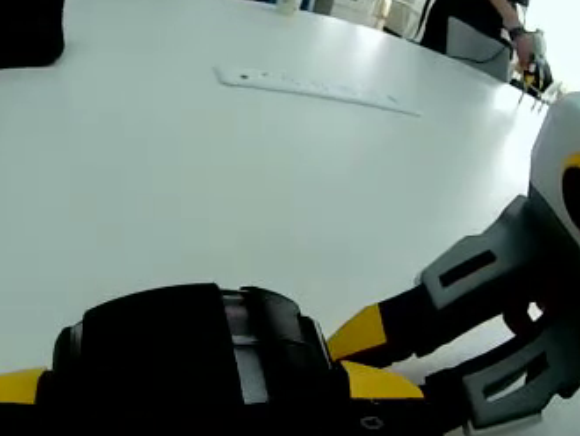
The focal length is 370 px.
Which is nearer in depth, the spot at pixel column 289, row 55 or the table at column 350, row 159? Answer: table at column 350, row 159
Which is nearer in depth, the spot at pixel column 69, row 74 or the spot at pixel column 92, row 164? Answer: spot at pixel column 92, row 164
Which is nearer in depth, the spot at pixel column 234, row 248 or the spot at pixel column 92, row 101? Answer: spot at pixel column 234, row 248
